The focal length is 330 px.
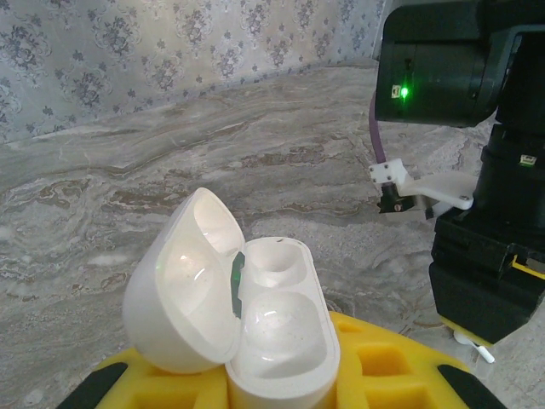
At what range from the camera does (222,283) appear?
75 millimetres

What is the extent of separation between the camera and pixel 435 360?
0.214 ft

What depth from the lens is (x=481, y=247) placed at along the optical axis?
0.19 metres

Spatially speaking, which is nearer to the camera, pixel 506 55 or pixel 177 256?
pixel 177 256

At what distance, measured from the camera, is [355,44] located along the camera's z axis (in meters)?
0.76

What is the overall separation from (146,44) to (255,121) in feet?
0.63

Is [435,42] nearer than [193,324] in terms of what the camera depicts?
No

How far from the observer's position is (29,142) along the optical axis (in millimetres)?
418

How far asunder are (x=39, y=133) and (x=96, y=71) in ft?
0.38

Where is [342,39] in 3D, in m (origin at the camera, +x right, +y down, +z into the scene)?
(0.157, -0.360, 0.725)

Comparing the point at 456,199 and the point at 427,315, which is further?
the point at 427,315

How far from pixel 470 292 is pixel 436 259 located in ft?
0.09

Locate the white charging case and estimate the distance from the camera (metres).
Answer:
(277, 336), 0.067 metres

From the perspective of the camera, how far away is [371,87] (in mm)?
634

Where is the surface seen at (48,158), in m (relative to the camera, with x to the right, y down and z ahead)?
(-0.268, -0.055, 0.399)

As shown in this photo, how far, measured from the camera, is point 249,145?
1.495 ft

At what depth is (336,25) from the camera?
693mm

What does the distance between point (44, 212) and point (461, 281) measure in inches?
14.66
